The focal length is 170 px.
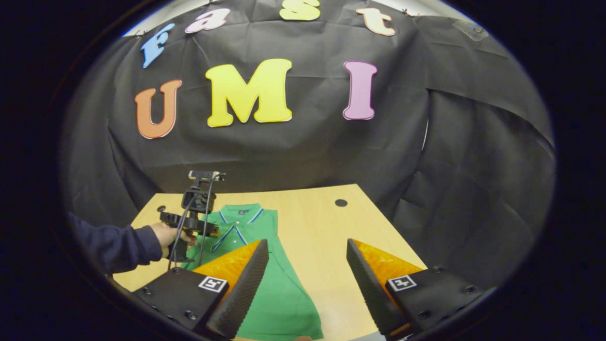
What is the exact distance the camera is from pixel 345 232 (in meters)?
0.516

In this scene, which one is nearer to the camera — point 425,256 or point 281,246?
point 281,246

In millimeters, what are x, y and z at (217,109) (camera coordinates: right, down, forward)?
(-352, -284, 576)

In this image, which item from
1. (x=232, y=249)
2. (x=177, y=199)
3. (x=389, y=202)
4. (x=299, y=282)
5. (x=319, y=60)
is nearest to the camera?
(x=299, y=282)

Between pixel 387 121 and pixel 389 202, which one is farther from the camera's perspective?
pixel 389 202

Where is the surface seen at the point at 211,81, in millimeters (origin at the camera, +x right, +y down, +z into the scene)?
(-391, -424, 524)

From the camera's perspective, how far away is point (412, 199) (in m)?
0.826

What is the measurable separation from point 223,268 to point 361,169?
2.572 ft

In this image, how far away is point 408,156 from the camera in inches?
29.84

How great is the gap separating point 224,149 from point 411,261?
82.9 centimetres

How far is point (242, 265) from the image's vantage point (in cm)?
9.4

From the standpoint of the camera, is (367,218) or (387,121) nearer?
(367,218)

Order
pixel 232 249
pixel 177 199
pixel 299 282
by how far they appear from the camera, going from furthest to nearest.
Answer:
pixel 177 199, pixel 232 249, pixel 299 282

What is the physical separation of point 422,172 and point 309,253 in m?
0.772

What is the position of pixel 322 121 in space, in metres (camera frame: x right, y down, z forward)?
(0.080, -0.226, 0.652)

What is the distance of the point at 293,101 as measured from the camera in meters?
0.609

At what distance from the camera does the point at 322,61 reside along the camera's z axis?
55.1cm

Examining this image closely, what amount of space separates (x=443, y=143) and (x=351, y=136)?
51.4 cm

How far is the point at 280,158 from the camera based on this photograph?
0.703 meters

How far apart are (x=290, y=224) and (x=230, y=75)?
27.95 inches

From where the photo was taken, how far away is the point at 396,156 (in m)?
0.758

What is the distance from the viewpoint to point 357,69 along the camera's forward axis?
56.9cm

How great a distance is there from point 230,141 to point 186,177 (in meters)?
0.315
